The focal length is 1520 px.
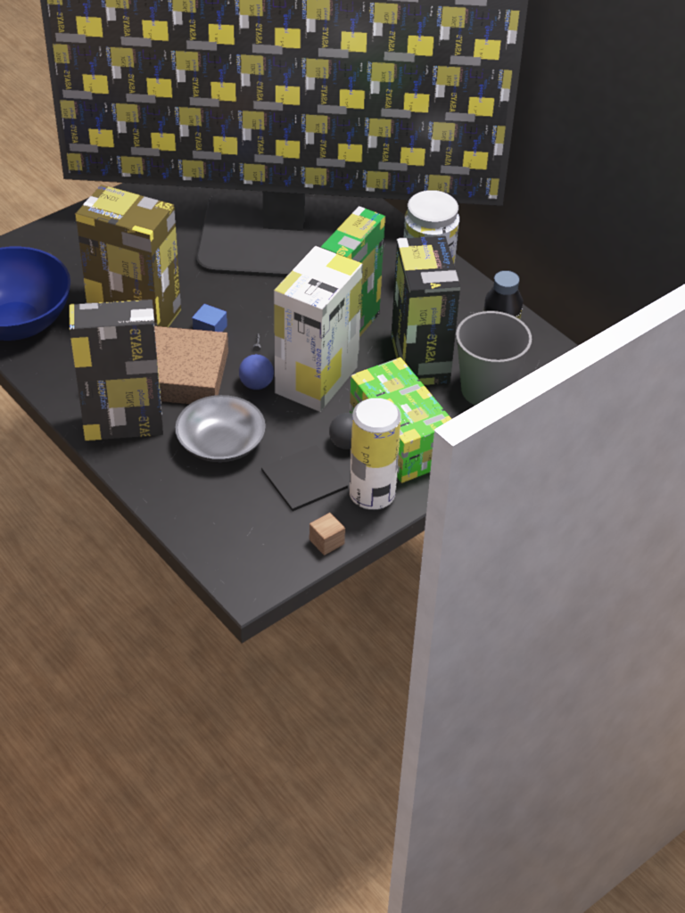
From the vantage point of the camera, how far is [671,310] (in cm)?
119.8

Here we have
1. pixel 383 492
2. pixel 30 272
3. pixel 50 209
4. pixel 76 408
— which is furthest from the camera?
pixel 50 209

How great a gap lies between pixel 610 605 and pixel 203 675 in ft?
3.281

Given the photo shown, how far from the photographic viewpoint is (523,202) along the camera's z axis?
2.025 m

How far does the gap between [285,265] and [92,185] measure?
4.178 feet

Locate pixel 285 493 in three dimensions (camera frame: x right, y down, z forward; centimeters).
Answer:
(-6.5, 4.3, 175.3)

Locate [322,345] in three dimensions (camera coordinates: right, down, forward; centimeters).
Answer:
(-2.3, -12.9, 177.6)

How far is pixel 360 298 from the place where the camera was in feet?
5.999

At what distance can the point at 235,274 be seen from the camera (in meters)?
2.026

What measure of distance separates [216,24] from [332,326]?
1.326 feet

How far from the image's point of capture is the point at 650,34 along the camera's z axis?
1.708m

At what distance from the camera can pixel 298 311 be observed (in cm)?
175.7

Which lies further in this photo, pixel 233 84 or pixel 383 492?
pixel 233 84

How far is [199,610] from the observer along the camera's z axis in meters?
2.420

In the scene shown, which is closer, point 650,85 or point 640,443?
point 640,443

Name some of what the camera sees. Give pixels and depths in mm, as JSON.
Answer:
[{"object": "monitor", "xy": [286, 108], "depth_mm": 1929}, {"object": "box", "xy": [117, 369], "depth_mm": 1734}]

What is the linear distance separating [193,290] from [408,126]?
35.1 cm

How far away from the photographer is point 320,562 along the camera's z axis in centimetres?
169.1
